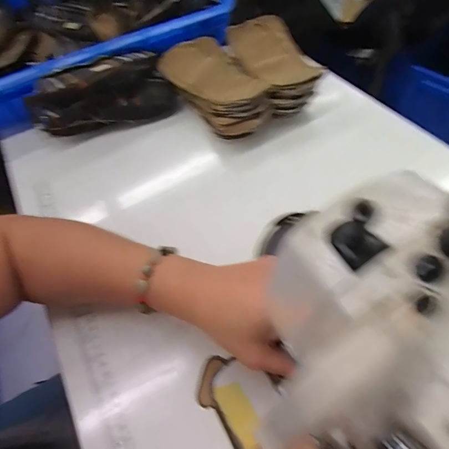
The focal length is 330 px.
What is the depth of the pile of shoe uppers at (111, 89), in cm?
52.9
